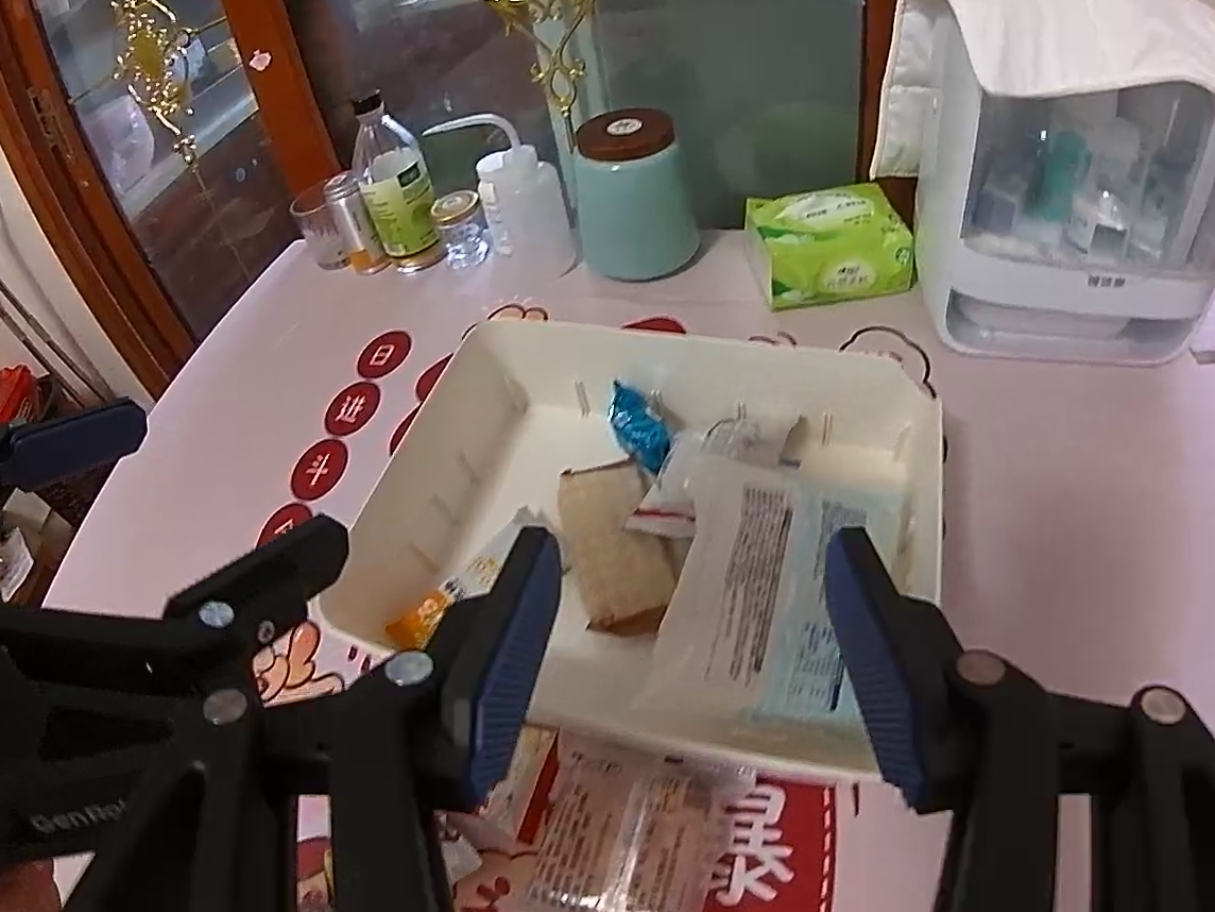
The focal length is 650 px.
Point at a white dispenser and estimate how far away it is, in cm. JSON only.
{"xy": [1081, 122], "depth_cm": 34.5}
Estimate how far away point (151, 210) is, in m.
0.807
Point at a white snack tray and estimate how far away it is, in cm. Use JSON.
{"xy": [515, 410], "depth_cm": 47.4}
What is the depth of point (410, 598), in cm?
36.0
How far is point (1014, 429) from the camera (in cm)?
43.3
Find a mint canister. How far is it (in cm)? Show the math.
Position in the image: (638, 228)
Endpoints: (615, 110), (648, 278)
Size in the image = sqrt((648 - 615)^2 + (278 - 110)^2) = 171 px
Actual size: about 15.3 cm
Depth = focal length * actual size / size in the image = 650 * 15.3 / 171 = 58.2 cm
